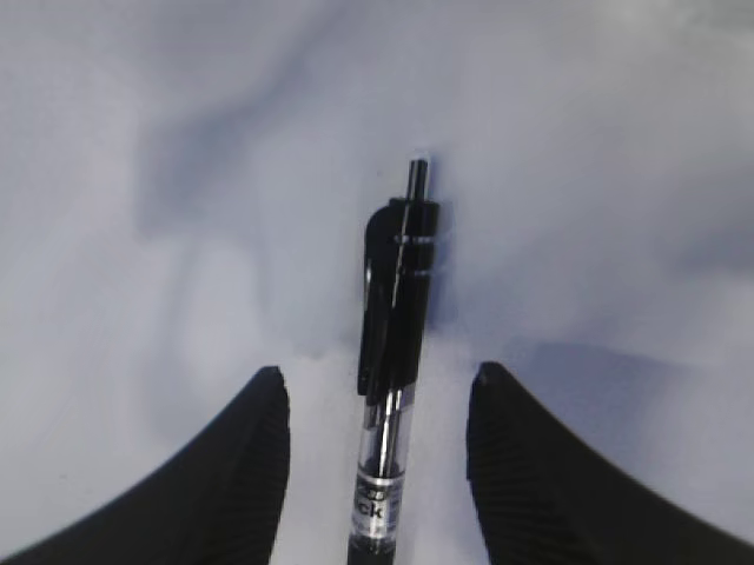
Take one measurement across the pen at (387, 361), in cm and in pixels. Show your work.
Physical size ≈ 1.4 cm
Edges: (359, 359), (418, 365)
Size in the image = sqrt((418 - 359)^2 + (365 - 359)^2) = 59 px
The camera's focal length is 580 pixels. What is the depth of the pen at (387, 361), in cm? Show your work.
Distance from the camera = focal length * physical size / size in the image = 580 * 1.4 / 59 = 13.8 cm
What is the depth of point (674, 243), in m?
0.132
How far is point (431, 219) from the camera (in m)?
0.132
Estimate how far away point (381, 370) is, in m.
0.134
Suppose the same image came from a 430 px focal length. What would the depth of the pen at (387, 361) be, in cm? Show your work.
Distance from the camera = focal length * physical size / size in the image = 430 * 1.4 / 59 = 10.2 cm
